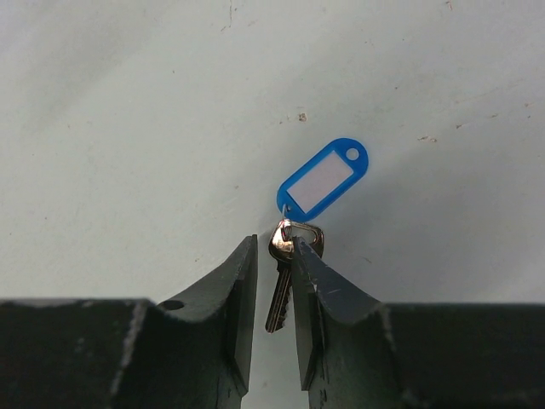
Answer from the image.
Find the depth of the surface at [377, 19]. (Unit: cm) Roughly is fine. That's 16 cm.
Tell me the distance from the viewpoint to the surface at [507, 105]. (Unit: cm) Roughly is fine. Close to 15 cm.
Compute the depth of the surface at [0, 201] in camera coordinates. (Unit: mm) 187 mm from the camera.
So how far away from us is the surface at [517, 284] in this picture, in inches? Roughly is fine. Depth: 6 in.
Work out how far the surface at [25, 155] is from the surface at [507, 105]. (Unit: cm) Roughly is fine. Looks like 25 cm.
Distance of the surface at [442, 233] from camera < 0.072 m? no
